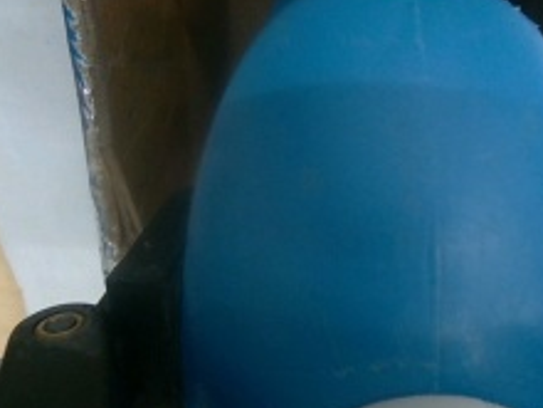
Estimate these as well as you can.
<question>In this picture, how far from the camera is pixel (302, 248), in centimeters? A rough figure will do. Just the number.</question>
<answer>7</answer>
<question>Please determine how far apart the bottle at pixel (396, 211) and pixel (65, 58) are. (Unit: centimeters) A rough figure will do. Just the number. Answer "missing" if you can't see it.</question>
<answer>25</answer>
